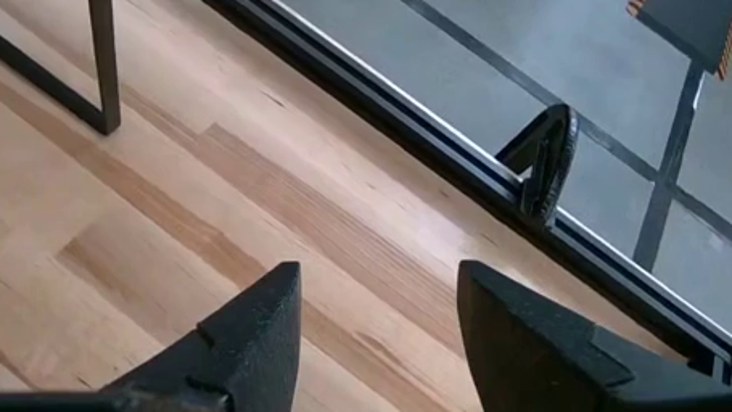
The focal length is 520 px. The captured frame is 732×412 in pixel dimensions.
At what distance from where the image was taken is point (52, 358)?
0.222 meters

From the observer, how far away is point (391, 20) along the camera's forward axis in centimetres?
178.3

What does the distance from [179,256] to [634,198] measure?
1865 mm

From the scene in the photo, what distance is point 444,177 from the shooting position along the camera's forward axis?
0.349 meters

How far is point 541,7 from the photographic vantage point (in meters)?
2.152

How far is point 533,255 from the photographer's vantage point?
0.350 m

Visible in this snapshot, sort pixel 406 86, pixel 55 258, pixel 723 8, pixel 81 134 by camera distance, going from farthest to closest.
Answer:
pixel 723 8 → pixel 406 86 → pixel 81 134 → pixel 55 258

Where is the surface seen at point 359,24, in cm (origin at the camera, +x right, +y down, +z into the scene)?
(-2.3, -59.9, 171.3)

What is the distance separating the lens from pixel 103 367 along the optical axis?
0.749 feet

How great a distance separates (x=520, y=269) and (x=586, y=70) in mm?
1968

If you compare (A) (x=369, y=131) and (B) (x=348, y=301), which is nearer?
(B) (x=348, y=301)

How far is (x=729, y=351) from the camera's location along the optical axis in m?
0.361

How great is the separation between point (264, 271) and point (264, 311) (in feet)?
0.665

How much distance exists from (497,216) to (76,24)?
0.290m

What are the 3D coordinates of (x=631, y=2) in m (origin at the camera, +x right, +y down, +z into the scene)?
(1.218, -0.938, 2.435)

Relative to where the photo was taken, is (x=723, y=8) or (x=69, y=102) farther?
(x=723, y=8)

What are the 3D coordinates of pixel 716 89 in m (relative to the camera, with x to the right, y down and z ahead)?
(1.542, -0.516, 2.362)

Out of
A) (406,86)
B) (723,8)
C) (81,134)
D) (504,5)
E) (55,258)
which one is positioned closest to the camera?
(55,258)

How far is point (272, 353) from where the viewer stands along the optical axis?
0.245 feet

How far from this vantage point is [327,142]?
329mm

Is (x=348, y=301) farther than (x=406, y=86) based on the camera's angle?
No

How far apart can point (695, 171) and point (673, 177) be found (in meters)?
0.145

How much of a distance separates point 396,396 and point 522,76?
1809 millimetres
